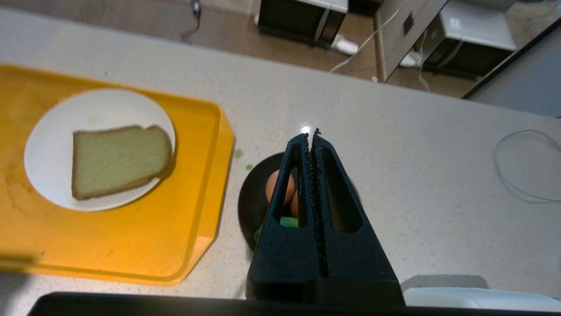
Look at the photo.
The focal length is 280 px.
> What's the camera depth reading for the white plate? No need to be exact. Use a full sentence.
Seen from the camera, the white plate lies at a depth of 448 mm.
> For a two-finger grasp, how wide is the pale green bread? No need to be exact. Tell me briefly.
For the pale green bread, the width is 135 mm.
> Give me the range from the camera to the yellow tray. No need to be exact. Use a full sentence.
The range from the camera to the yellow tray is 395 mm.
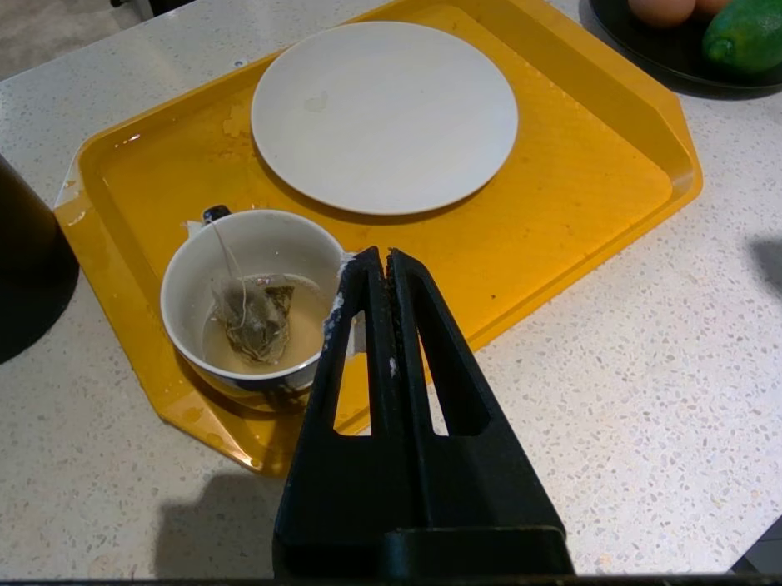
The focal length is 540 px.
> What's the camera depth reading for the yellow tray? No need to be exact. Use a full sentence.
Seen from the camera, the yellow tray lies at a depth of 404 mm.
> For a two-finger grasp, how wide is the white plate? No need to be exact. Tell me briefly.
For the white plate, the width is 200 mm.
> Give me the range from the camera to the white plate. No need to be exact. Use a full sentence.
The range from the camera to the white plate is 422 mm.
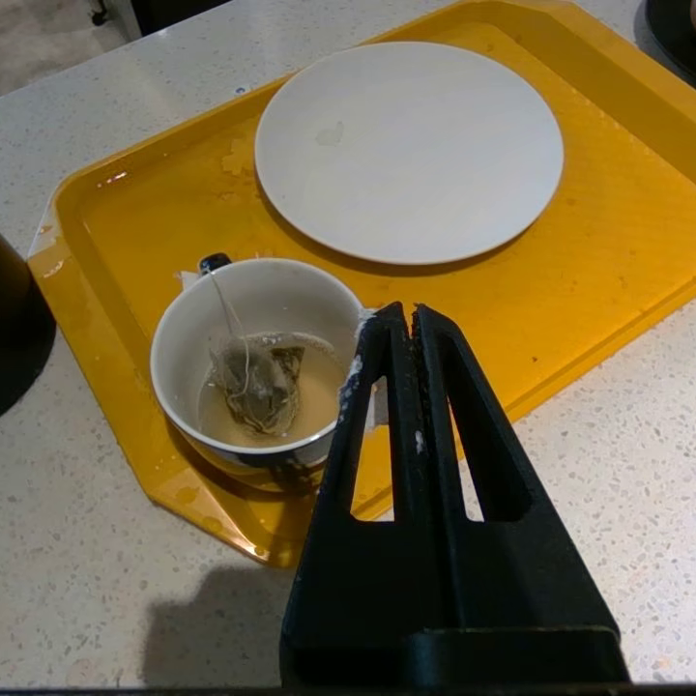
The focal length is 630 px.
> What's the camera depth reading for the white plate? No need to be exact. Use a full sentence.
Seen from the camera, the white plate lies at a depth of 422 mm.
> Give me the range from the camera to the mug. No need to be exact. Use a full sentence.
The range from the camera to the mug is 284 mm.
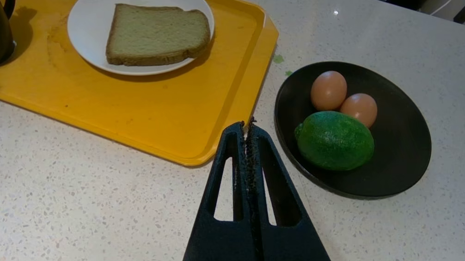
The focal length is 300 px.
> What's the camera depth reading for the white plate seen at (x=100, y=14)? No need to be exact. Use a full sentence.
Seen from the camera, the white plate seen at (x=100, y=14) lies at a depth of 427 mm.
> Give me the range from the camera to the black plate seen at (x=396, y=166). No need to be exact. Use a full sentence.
The range from the camera to the black plate seen at (x=396, y=166) is 361 mm.
